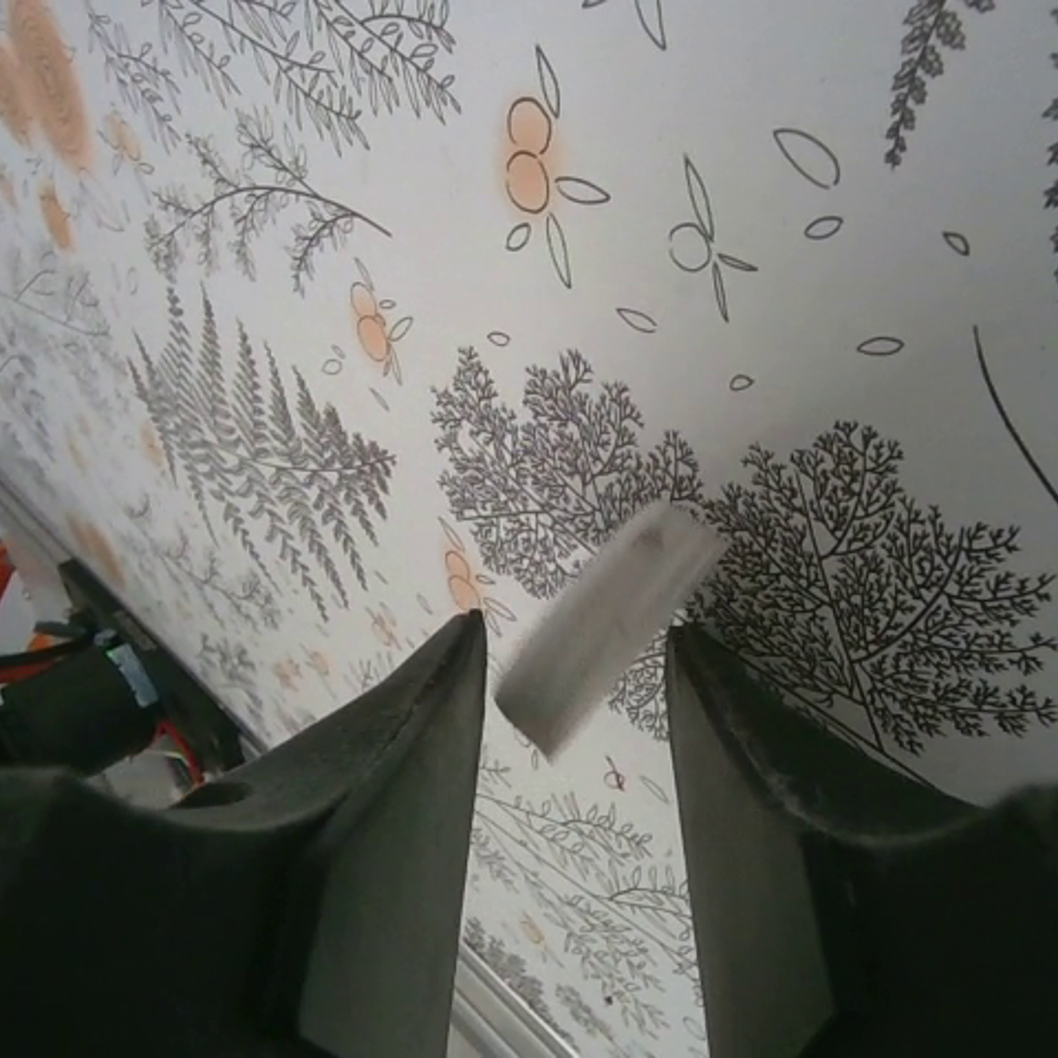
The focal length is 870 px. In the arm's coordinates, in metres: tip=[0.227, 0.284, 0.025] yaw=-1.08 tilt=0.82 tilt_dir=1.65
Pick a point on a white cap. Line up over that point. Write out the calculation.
White cap: pixel (605, 598)
Where the gripper would land: (628, 603)
Gap right in the picture ≈ 0.010 m (measured parallel to the ground, though from here the point appears left of the landing spot)
Gap up in the picture ≈ 0.016 m
Picture right, in the arm's axes = (cos(yaw), sin(yaw)) = (cos(-1.08), sin(-1.08)) = (0.471, -0.882)
Picture up, in the arm's axes = (-sin(yaw), cos(yaw)) = (0.882, 0.471)
Move = gap right * picture right + gap up * picture up = 0.010 * (0.471, -0.882) + 0.016 * (0.882, 0.471) = (0.019, -0.001) m
New position = tip + move = (0.227, 0.284) + (0.019, -0.001) = (0.246, 0.283) m
Length of the move = sqrt(0.019^2 + (-0.001)^2) = 0.019 m
Lined up to begin with (within 0.02 m)? 0.019 < 0.02, so yes
